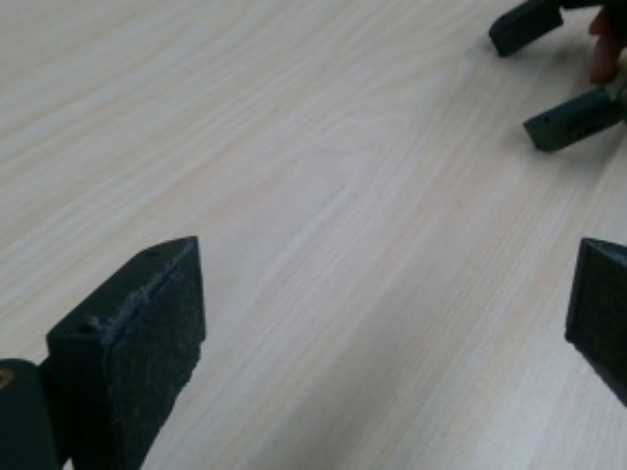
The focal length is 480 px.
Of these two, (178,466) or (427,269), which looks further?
(427,269)

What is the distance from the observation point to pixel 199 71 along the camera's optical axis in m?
0.267

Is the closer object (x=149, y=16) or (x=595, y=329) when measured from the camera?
(x=595, y=329)

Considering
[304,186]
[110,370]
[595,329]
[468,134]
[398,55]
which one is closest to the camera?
[110,370]

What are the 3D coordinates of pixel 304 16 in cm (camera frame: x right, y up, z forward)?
(-0.5, 14.0, 30.3)

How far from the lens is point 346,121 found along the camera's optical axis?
253 millimetres

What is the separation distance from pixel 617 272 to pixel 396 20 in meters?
0.270

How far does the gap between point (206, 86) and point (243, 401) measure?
0.169 meters

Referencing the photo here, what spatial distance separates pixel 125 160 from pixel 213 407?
12.4 centimetres

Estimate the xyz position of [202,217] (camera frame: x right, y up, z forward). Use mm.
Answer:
(-49, 8, 214)

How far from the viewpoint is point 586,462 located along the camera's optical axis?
16.5 cm

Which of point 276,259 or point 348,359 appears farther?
point 276,259

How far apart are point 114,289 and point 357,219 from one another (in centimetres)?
15.1

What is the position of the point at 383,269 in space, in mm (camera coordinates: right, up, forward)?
(31, -15, 204)

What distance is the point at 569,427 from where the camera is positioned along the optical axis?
6.75 inches

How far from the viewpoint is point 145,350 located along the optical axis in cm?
7.6

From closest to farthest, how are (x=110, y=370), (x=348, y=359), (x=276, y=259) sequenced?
(x=110, y=370), (x=348, y=359), (x=276, y=259)

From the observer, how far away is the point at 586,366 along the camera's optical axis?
18.5cm

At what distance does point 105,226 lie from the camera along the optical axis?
0.208 meters

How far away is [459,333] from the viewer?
0.190 metres

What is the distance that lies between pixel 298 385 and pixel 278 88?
0.534 ft

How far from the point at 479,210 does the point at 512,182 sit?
1.13 inches

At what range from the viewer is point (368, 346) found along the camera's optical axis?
18.5cm
